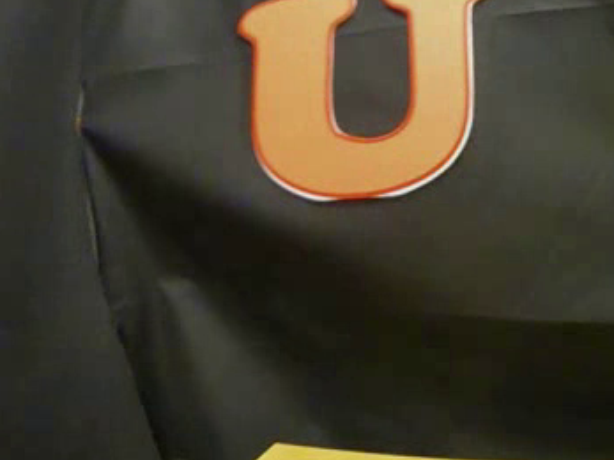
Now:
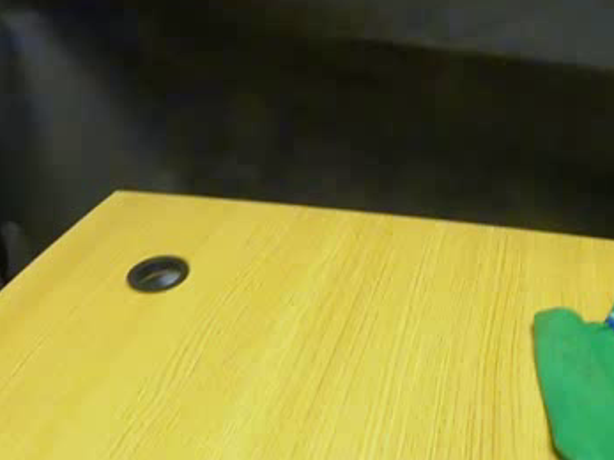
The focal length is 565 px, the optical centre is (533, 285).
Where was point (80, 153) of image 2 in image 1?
[240, 407]
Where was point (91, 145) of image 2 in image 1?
[249, 401]
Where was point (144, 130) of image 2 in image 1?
[292, 388]
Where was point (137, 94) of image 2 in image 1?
[278, 353]
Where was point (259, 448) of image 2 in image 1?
out of view
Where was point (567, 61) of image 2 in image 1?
out of view
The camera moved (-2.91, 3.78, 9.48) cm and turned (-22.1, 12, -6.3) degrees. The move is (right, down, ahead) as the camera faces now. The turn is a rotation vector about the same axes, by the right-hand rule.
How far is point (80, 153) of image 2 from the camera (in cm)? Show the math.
Same point in image 1: (240, 407)
Lens distortion: too large to triangulate
Depth by eye ≈ 43.5 cm
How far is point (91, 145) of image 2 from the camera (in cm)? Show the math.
Same point in image 1: (249, 401)
Lens distortion: too large to triangulate
Depth by eye ≈ 43.4 cm
